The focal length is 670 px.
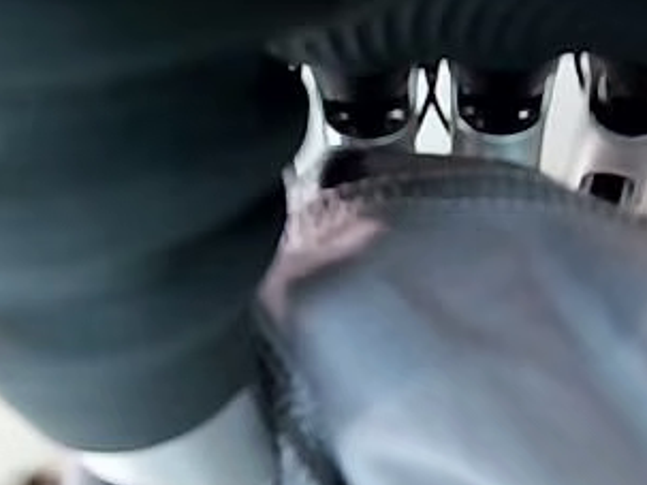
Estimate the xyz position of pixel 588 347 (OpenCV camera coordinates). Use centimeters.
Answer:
(4.1, 1.6, 10.0)

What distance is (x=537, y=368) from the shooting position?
0.097 m

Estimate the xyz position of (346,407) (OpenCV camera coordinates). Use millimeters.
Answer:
(3, 23, 95)

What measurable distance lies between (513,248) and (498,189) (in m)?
0.012

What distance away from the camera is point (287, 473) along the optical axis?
9.8cm

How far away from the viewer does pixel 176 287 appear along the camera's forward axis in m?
0.071

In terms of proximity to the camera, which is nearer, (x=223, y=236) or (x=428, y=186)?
(x=223, y=236)

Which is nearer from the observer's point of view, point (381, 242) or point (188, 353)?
point (188, 353)

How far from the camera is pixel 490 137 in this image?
0.452 ft

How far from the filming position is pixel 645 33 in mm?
87

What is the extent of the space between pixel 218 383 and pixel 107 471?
2.4cm

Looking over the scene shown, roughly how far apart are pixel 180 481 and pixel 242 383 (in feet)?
0.059

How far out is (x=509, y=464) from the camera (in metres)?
0.088

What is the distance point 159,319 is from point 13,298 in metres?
0.013

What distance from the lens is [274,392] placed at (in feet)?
0.316

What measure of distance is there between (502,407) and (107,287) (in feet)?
0.181

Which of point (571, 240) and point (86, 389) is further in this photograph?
point (571, 240)

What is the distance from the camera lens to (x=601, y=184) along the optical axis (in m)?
0.135

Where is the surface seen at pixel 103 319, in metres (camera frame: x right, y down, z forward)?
(-0.022, 0.008, 0.071)

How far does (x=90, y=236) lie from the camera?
64 mm
